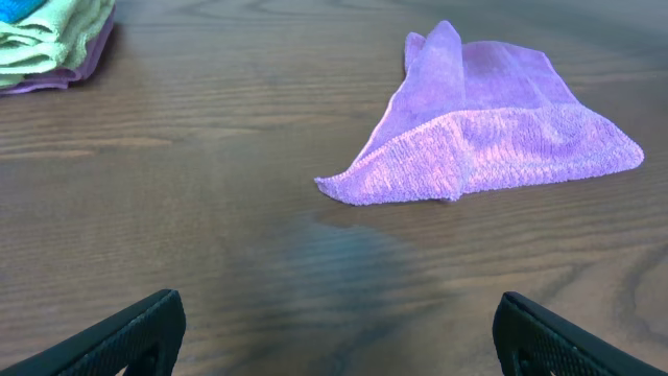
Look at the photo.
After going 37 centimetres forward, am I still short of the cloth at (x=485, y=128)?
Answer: No
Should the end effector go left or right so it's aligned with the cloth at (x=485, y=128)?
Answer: Right
